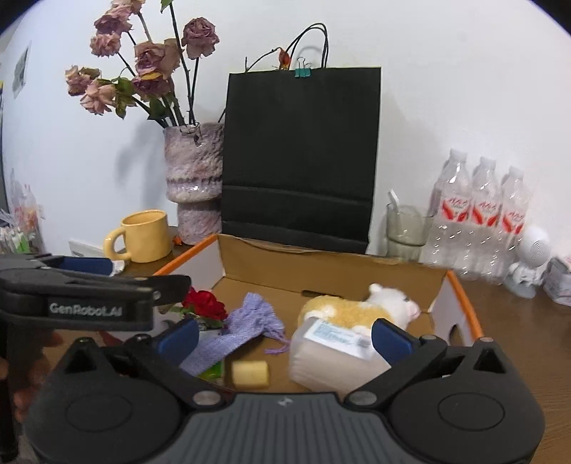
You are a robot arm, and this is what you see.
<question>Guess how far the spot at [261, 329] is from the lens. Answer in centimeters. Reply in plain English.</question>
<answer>The spot at [261, 329] appears at a camera distance of 26.0 cm.</answer>
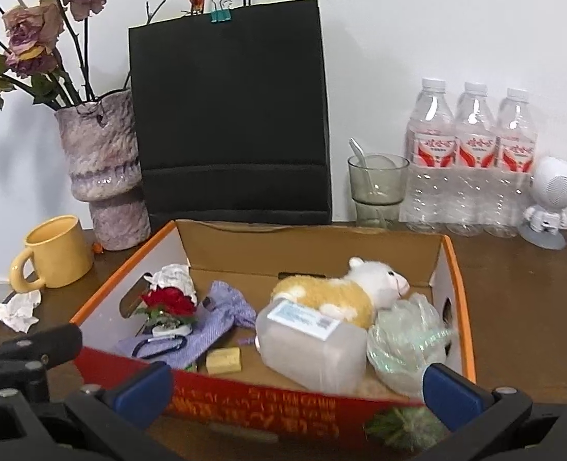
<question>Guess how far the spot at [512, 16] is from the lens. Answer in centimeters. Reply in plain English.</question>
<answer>The spot at [512, 16] appears at a camera distance of 42.1 cm.</answer>
